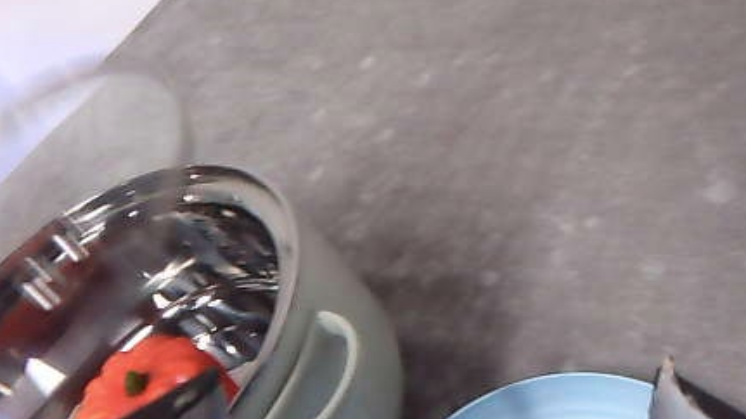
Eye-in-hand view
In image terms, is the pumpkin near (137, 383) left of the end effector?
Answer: Yes
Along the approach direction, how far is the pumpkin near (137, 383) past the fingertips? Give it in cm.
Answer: 22.0 centimeters
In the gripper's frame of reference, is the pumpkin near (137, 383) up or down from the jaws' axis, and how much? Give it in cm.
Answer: Down 13.4 centimeters
